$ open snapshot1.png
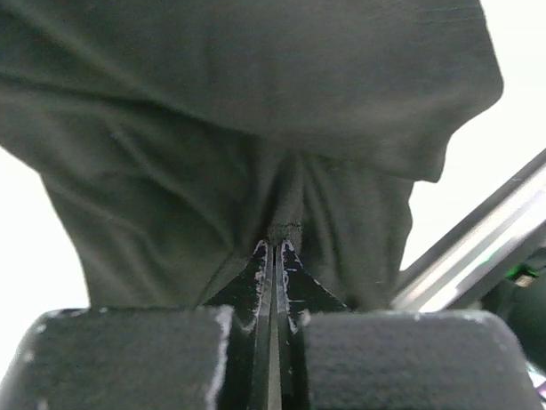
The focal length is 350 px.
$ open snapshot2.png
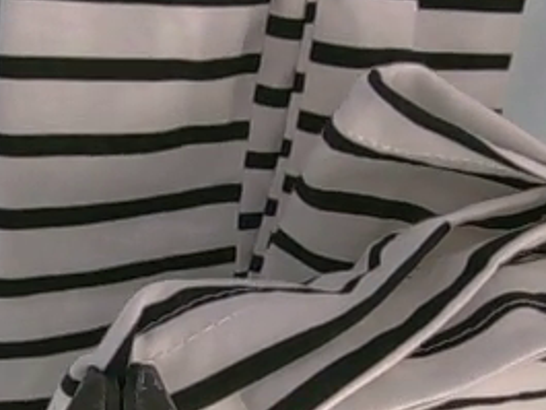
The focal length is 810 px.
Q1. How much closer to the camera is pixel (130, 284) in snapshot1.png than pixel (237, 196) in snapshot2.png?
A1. 8.3cm

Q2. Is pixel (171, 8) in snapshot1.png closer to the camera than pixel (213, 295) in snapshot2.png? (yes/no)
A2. yes

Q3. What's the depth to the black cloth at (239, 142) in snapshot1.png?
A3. 14.2cm

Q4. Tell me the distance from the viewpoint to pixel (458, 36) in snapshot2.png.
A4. 27.5cm

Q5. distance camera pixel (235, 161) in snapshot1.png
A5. 14.5cm

